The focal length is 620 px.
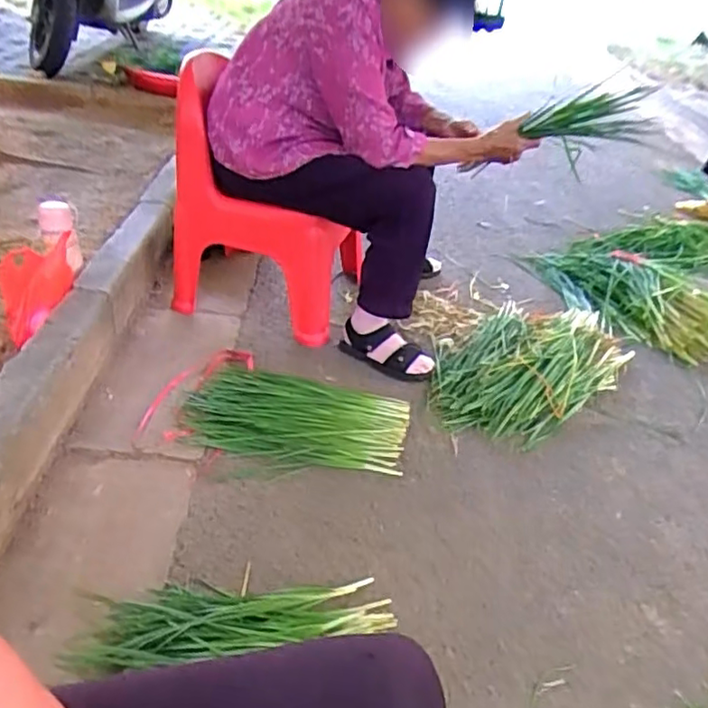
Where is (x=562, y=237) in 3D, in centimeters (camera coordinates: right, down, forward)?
(70.9, -39.5, 209.8)

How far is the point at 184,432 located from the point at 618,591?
2.655ft

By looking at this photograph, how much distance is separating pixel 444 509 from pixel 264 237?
69.9 centimetres

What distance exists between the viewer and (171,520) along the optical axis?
3.371 ft

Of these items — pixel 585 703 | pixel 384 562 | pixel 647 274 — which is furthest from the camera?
pixel 647 274

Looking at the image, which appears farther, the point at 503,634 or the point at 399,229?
the point at 399,229

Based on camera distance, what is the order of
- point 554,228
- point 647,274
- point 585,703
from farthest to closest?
point 554,228
point 647,274
point 585,703

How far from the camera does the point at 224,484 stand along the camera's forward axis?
1.101 metres

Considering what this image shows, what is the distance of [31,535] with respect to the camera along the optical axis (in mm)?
961

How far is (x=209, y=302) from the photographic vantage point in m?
1.652

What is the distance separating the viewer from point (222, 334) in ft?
4.936

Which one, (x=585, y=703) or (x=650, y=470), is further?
(x=650, y=470)

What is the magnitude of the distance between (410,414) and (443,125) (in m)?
0.652

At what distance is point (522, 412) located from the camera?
1.259 metres

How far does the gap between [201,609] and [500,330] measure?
925mm

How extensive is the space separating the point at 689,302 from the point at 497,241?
61.0cm

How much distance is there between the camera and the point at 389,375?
53.39 inches

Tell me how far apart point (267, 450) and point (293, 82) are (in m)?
0.776

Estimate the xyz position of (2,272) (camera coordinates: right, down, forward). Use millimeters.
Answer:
(-800, -186, 1401)

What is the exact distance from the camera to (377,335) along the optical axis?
138.7 centimetres

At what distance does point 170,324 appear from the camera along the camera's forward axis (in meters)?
1.541

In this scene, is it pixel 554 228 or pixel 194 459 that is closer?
pixel 194 459

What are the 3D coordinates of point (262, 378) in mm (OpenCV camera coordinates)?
(-192, 52, 1287)
